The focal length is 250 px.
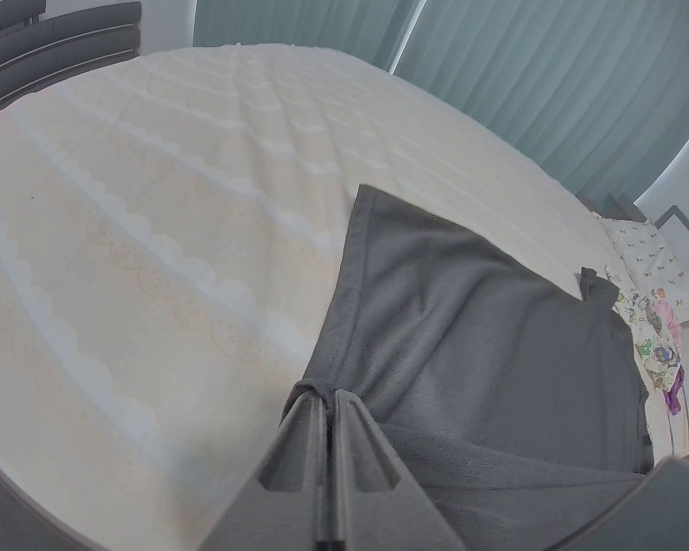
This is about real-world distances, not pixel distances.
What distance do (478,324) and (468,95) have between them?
1538 millimetres

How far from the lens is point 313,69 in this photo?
504 millimetres

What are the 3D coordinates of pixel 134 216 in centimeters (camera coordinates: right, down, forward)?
(-13.8, -3.9, 12.8)

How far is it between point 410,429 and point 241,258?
5.22 inches

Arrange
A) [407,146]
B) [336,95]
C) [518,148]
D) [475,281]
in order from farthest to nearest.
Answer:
[518,148]
[336,95]
[407,146]
[475,281]

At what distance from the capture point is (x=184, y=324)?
108 millimetres

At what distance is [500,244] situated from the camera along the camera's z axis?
0.278 meters

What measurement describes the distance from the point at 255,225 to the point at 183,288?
64mm

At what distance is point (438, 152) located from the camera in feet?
1.295

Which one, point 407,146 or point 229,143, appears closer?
point 229,143

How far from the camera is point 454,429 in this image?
117 millimetres

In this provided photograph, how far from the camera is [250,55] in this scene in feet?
1.412

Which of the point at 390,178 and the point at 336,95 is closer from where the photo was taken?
the point at 390,178

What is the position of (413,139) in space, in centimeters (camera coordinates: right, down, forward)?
(12.3, -23.5, 38.8)

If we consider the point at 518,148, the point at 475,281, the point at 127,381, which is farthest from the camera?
the point at 518,148

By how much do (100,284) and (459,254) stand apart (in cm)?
26.3

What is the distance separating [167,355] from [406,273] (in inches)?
5.97

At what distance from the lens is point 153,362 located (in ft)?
0.305

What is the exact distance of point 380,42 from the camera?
41.68 inches

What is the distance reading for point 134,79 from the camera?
0.764 ft

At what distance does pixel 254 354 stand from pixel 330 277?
2.67 inches

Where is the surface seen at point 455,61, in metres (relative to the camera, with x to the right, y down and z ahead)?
(0.624, -1.152, 1.014)

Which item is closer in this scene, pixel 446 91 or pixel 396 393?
pixel 396 393
